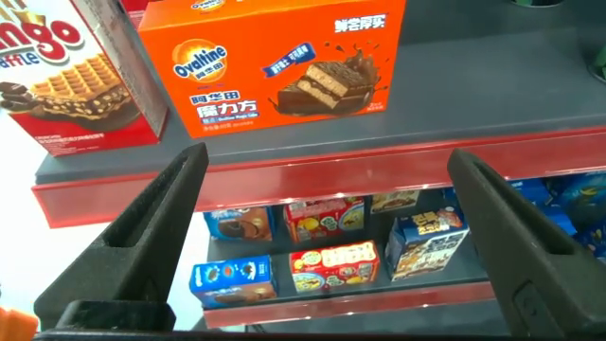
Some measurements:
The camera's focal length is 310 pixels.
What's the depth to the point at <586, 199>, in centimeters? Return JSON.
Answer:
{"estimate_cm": 52.4}
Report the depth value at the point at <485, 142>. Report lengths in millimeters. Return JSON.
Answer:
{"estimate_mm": 212}
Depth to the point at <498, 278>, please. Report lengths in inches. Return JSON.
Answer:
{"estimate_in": 3.6}
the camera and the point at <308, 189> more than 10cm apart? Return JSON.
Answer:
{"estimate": true}
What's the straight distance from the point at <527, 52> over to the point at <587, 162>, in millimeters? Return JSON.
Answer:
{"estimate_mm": 109}
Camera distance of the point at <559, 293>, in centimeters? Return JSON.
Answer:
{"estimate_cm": 6.9}
